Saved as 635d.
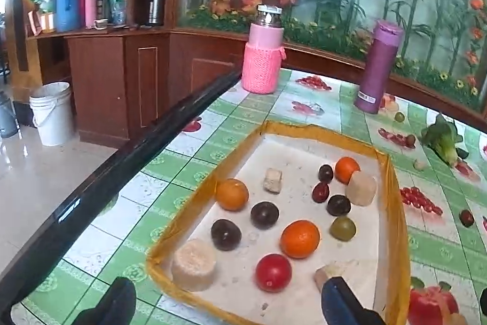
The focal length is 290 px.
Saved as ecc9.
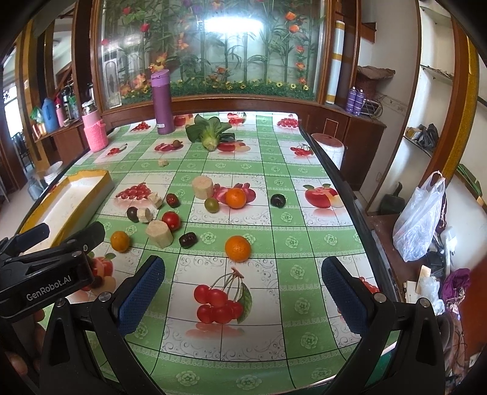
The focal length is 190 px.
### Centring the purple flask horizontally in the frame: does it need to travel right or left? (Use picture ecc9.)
right

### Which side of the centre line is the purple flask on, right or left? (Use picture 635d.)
right

